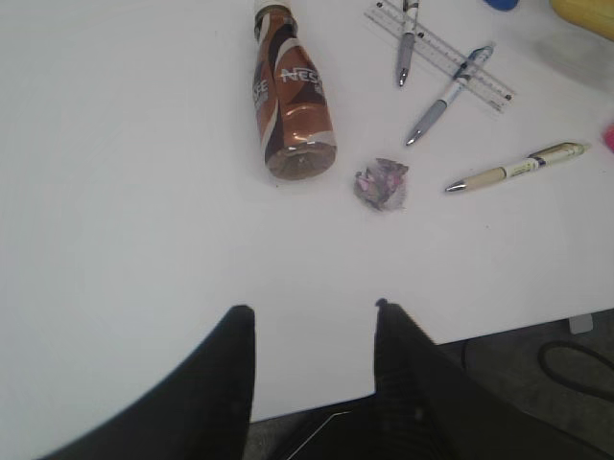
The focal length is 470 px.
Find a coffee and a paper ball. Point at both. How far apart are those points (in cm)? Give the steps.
Coffee: pixel (290, 106), depth ≈ 34.9 cm
Paper ball: pixel (383, 183), depth ≈ 37.8 cm
Difference across the image ≈ 9.2 cm
Depth difference = 37.8 - 34.9 = 2.9 cm
Total distance = √(difference across the image² + depth difference²) = √(9.2² + 2.9²) = 9.6 cm
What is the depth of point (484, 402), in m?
0.076
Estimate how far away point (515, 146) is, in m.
0.428
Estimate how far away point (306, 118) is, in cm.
34.7
